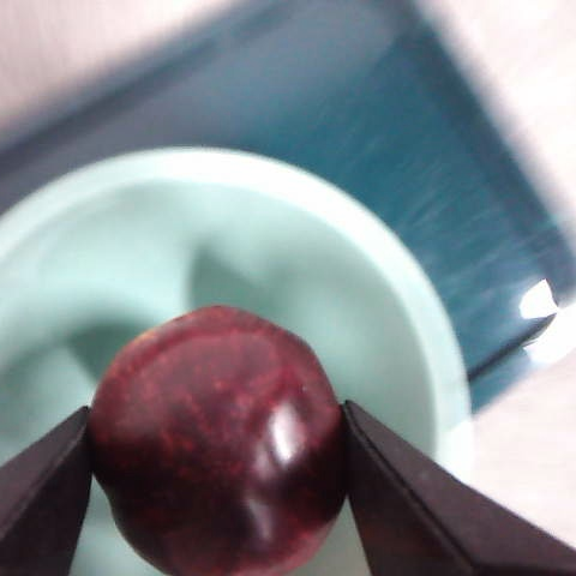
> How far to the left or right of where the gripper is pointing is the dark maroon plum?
left by 0.1 cm
